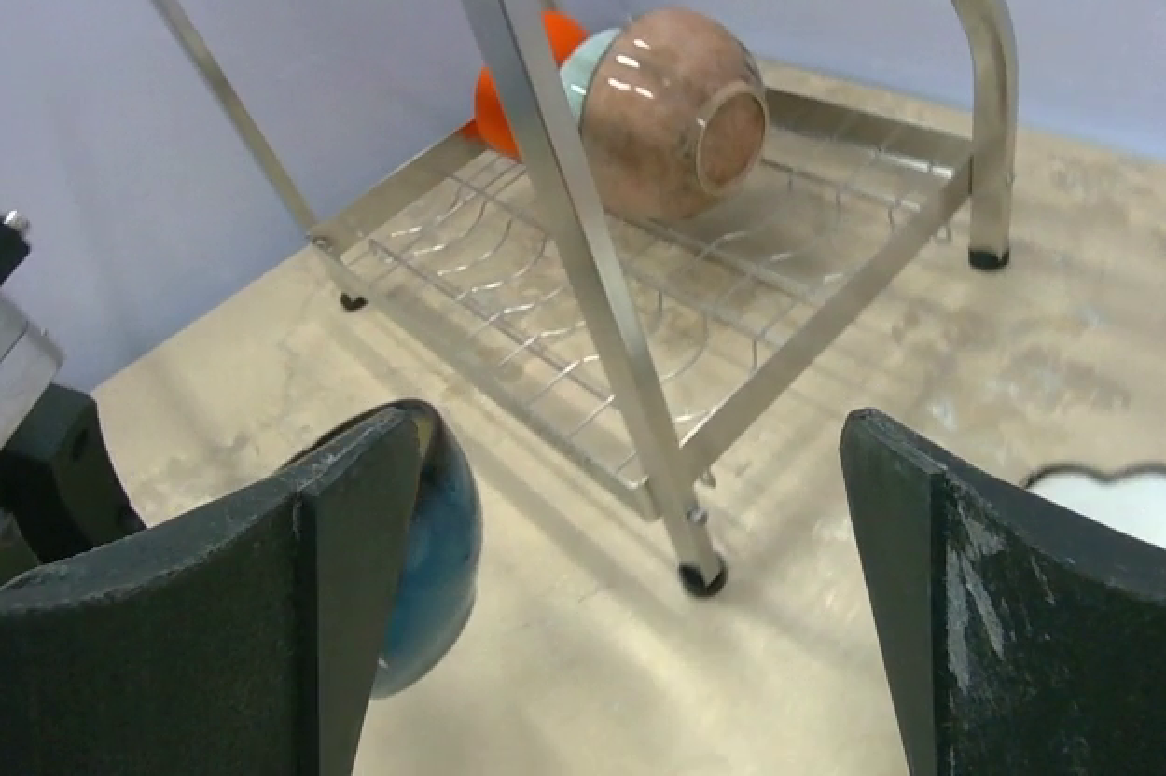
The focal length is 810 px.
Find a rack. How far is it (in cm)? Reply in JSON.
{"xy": [631, 329], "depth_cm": 28.1}
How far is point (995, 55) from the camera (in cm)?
38.1
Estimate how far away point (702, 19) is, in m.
0.47
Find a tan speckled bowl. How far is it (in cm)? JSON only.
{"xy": [674, 90], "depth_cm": 45.0}
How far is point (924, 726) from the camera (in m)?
0.11
